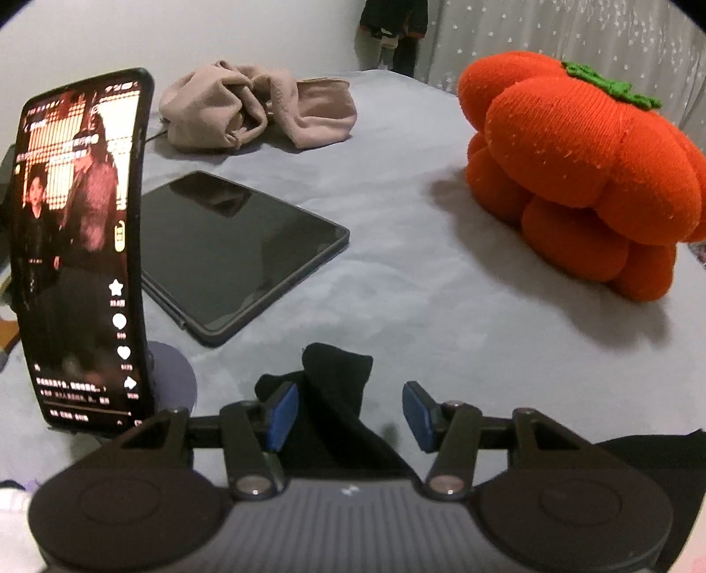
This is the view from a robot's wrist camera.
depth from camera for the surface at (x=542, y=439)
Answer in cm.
approx. 7.5 cm
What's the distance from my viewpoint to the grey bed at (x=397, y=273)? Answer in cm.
approx. 28.4 cm
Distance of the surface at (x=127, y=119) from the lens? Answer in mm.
approx. 92 mm
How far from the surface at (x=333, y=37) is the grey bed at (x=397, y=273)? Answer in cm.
approx. 220.0 cm
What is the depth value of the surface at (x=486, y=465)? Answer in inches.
approx. 6.7 in
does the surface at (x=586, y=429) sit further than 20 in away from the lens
no
